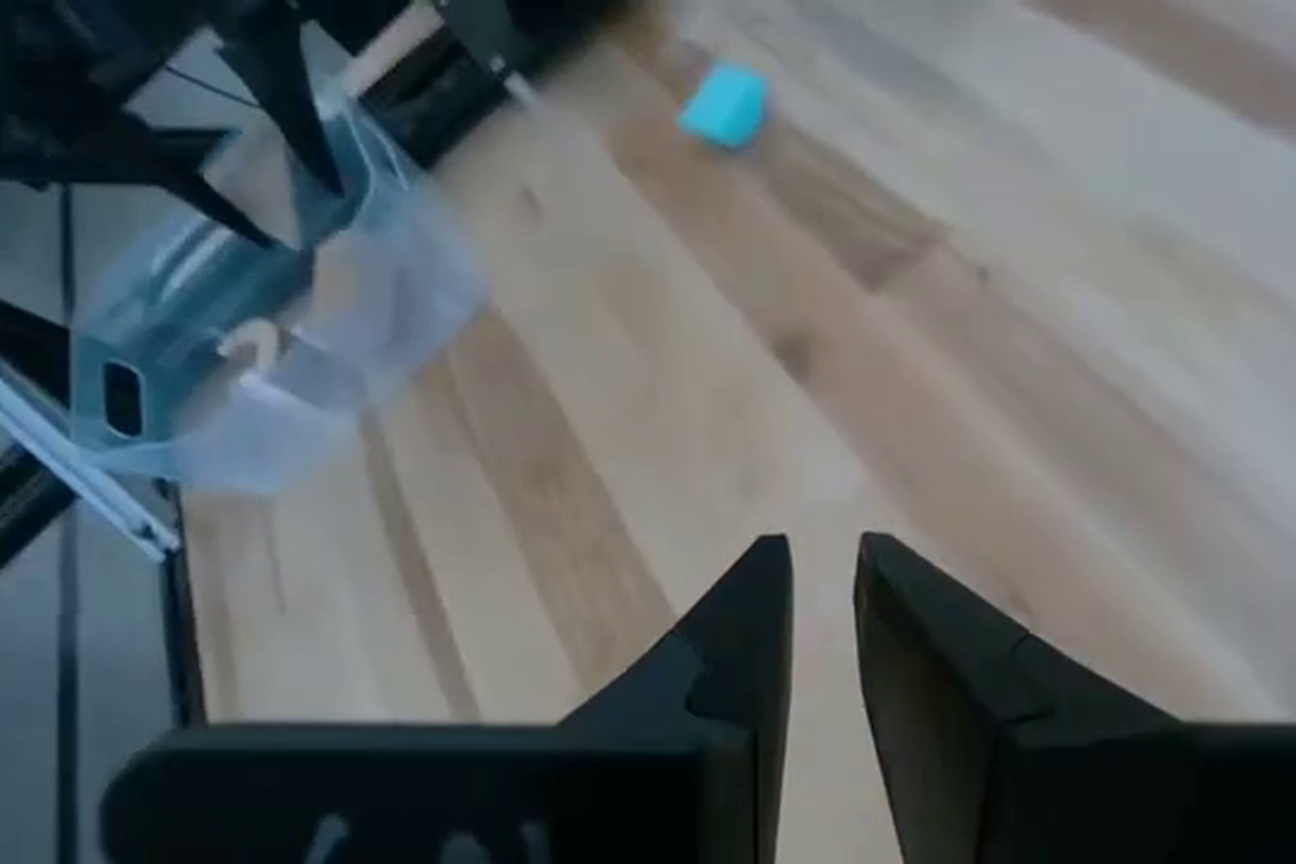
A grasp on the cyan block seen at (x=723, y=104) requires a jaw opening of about 3.5 cm.
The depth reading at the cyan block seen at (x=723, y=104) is 35.1 cm.
